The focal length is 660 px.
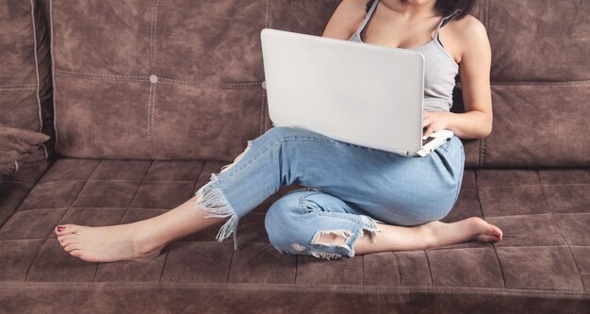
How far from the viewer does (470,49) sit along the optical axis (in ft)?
5.31

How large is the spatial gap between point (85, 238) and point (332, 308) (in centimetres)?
58

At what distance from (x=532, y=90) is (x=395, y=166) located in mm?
534

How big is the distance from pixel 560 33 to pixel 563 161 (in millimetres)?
337

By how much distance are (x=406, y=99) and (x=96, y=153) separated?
100 cm

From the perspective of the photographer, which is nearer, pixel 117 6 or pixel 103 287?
pixel 103 287

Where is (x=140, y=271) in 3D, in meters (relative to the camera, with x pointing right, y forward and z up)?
(-0.34, 1.43, -0.25)

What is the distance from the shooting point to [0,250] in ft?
4.85

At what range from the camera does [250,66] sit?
1782 millimetres

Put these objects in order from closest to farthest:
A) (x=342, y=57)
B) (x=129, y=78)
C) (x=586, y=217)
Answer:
(x=342, y=57) → (x=586, y=217) → (x=129, y=78)

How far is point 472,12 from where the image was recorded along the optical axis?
170 cm

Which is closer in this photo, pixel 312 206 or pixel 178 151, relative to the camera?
pixel 312 206

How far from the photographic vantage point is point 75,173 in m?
1.81

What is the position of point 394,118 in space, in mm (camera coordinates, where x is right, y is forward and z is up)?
(194, 1284, 76)

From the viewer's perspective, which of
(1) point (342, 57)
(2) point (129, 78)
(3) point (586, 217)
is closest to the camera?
(1) point (342, 57)

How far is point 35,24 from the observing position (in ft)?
5.98

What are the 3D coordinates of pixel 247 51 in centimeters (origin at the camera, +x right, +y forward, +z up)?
(-13, 178, 29)

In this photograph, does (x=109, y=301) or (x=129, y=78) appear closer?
(x=109, y=301)

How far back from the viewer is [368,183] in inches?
56.8

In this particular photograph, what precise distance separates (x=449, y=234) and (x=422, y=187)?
13 centimetres

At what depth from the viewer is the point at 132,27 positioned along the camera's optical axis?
70.5 inches

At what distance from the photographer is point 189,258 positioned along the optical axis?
1448mm

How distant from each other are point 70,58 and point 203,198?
672mm
